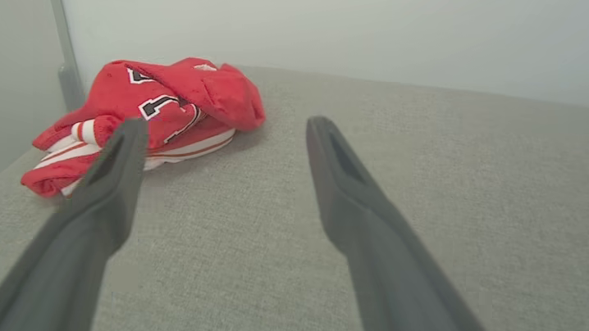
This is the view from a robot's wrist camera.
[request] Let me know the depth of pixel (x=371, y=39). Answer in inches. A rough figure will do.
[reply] Approximately 26 inches
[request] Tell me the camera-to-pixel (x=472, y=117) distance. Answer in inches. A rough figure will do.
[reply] Approximately 17 inches
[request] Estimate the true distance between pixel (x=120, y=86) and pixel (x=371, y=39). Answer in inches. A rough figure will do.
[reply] Approximately 19 inches
